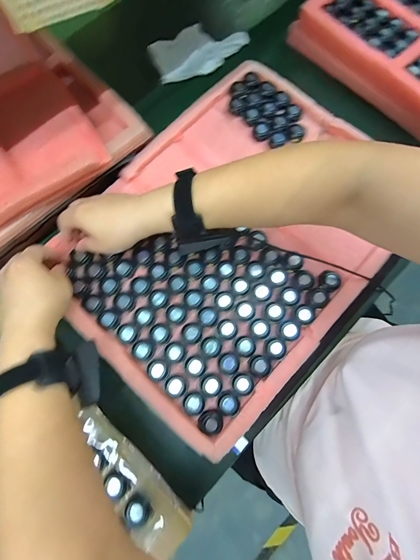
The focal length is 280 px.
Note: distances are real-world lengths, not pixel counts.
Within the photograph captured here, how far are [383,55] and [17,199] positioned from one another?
563mm

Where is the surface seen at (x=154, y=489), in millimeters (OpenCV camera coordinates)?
(-63, 239, 318)

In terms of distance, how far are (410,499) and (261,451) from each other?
0.28 metres

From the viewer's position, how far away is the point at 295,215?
27.9 centimetres

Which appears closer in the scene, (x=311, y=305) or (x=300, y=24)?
(x=311, y=305)

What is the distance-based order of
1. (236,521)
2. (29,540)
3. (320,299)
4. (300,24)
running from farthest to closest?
(236,521) → (300,24) → (320,299) → (29,540)

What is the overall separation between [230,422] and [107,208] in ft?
0.96

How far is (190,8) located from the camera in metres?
0.64

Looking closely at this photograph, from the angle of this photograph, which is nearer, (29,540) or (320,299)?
(29,540)

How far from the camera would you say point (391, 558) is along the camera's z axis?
0.18 m

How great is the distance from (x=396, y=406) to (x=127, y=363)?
289 mm

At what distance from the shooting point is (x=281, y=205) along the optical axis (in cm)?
27.5

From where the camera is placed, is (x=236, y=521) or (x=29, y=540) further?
(x=236, y=521)

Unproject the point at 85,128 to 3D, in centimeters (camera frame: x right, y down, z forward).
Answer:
(-16.4, -20.1, 36.9)

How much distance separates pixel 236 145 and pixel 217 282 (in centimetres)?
23.3

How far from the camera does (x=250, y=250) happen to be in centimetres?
40.5

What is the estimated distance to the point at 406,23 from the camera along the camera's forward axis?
0.45 metres

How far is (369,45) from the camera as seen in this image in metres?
0.44

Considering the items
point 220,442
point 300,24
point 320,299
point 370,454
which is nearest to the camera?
point 370,454

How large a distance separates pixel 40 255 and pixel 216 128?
12.86 inches

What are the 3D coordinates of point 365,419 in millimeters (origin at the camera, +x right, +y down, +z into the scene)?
(140, 125, 252)

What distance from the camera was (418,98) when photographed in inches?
16.55

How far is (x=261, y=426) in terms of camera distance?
1.196ft
